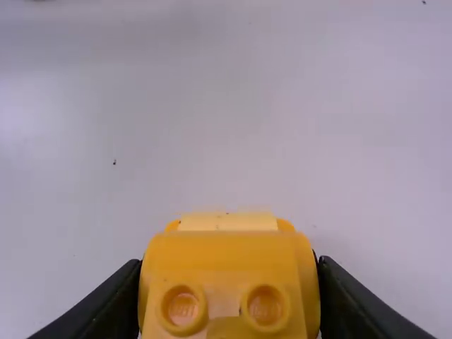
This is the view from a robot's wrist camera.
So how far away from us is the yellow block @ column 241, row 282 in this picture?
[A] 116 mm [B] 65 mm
B

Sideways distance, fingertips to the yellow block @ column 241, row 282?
3 mm right

